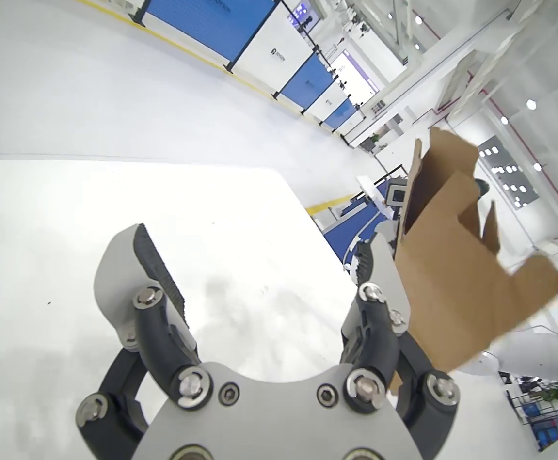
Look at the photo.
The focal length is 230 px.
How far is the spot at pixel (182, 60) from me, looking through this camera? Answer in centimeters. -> 240.6 cm
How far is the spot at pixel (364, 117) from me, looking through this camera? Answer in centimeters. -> 597.1 cm
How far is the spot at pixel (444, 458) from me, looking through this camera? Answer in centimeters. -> 205.7 cm
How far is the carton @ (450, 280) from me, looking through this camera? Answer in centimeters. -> 15.6 cm
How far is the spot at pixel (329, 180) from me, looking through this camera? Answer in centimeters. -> 399.0 cm
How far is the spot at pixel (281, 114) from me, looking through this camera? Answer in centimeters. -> 405.5 cm
